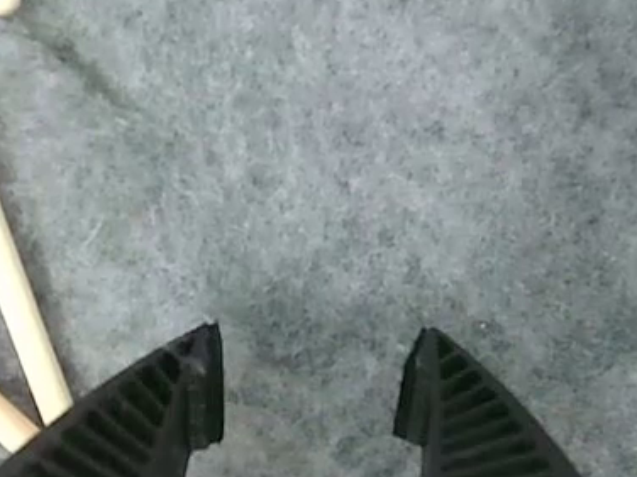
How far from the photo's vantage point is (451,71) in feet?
0.487

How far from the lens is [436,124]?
148 millimetres

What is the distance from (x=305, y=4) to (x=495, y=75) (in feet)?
0.130

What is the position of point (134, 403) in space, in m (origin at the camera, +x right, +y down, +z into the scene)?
(-0.026, 0.023, 0.108)

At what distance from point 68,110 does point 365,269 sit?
6.2 cm

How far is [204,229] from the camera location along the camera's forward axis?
0.457ft

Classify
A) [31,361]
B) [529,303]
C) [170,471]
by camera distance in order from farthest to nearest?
[529,303]
[31,361]
[170,471]

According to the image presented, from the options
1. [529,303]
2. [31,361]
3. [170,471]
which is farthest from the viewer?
[529,303]

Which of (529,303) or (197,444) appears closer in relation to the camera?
(197,444)

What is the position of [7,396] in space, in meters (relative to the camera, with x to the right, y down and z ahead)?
(-0.055, 0.028, 0.132)

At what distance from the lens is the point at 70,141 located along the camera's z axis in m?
0.133

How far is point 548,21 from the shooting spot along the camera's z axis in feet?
0.499

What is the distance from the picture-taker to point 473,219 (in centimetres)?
15.0

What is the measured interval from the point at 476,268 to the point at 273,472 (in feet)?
0.181

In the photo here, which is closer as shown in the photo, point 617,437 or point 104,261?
point 104,261

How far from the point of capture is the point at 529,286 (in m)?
0.153

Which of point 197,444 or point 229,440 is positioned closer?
point 197,444

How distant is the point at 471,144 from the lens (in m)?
0.150

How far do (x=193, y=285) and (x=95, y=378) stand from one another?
2.4cm

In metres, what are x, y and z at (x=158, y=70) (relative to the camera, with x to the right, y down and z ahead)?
(-0.029, -0.031, 0.137)

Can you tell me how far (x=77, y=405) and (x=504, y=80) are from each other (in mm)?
100

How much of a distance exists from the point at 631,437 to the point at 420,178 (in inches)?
2.64

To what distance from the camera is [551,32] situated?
152 mm
